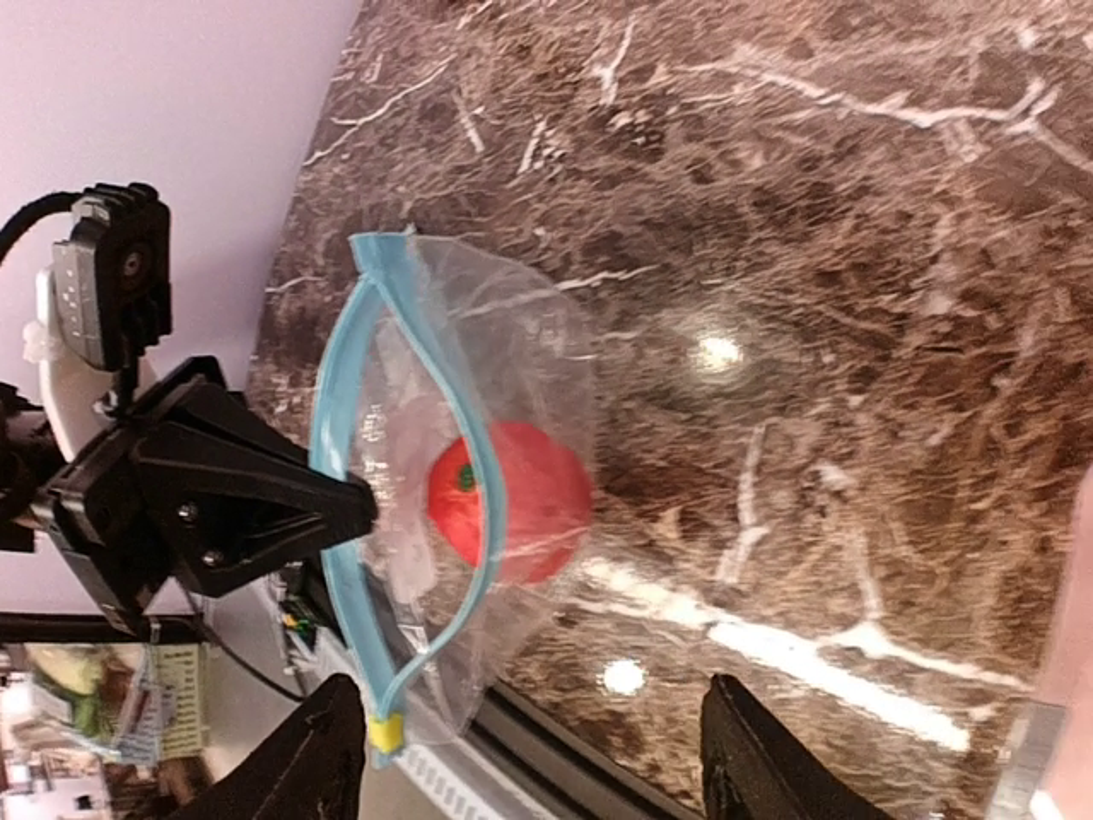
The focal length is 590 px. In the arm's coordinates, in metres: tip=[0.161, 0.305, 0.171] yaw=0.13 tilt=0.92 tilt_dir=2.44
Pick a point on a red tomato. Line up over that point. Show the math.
Red tomato: pixel (549, 486)
Spot straight below the gripper: (802, 591)
Offset right in the picture: about -0.074 m
Offset up in the picture: about 0.046 m
Picture right, in the arm's axes = (cos(yaw), sin(yaw)) = (cos(0.13), sin(0.13)) = (0.992, 0.130)
Picture up, in the arm's axes = (-sin(yaw), cos(yaw)) = (-0.130, 0.992)
Move = offset right * picture right + offset up * picture up = -0.074 * (0.992, 0.130) + 0.046 * (-0.130, 0.992) = (-0.079, 0.036) m
Goal = tip + move = (0.161, 0.305) + (-0.079, 0.036) = (0.082, 0.341) m
Length of the move = sqrt((-0.079)^2 + 0.036^2) = 0.087 m
Lined up to begin with (within 0.02 m)? 0.087 >= 0.02, so no
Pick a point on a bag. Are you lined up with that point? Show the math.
Bag: pixel (456, 400)
Spot straight below the gripper: (802, 591)
Offset right in the picture: about -0.039 m
Offset up in the picture: about 0.063 m
Picture right, in the arm's axes = (cos(yaw), sin(yaw)) = (cos(0.13), sin(0.13)) = (0.992, 0.130)
Picture up, in the arm's axes = (-sin(yaw), cos(yaw)) = (-0.130, 0.992)
Move = offset right * picture right + offset up * picture up = -0.039 * (0.992, 0.130) + 0.063 * (-0.130, 0.992) = (-0.047, 0.057) m
Goal = tip + move = (0.161, 0.305) + (-0.047, 0.057) = (0.114, 0.362) m
Length of the move = sqrt((-0.047)^2 + 0.057^2) = 0.074 m
Lined up (within 0.02 m)? 0.074 >= 0.02, so no
